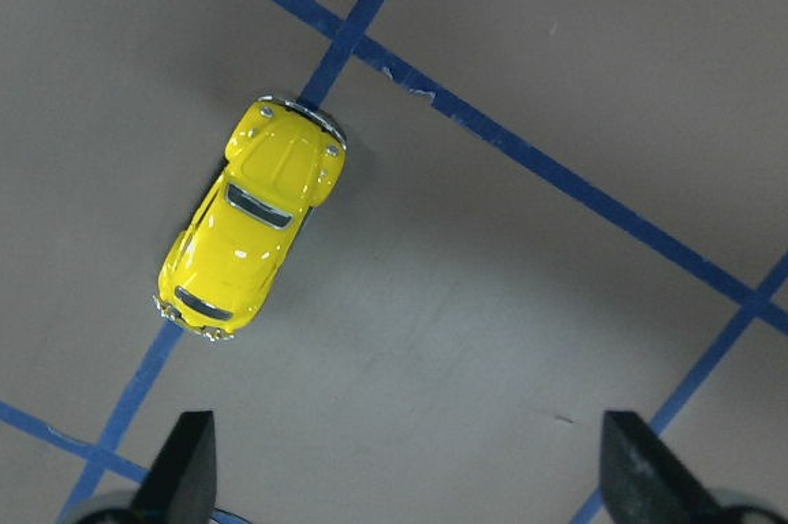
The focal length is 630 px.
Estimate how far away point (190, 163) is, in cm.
28.7
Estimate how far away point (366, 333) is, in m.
0.312
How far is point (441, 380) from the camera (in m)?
0.320
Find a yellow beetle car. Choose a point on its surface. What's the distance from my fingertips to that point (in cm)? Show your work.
Where the fingertips would meet: pixel (403, 425), depth ~ 16.0 cm
Yellow beetle car: pixel (253, 219), depth ~ 25.7 cm
Ahead = object depth - fingertip depth = 25.7 - 16.0 = 9.7 cm
Right of the fingertips ~ -5.4 cm
Down from the fingertips ~ -4.9 cm
Straight-line distance = sqrt(ahead**2 + right**2 + down**2) = sqrt(9.7**2 + (-5.4)**2 + (-4.9)**2) = 12.1 cm
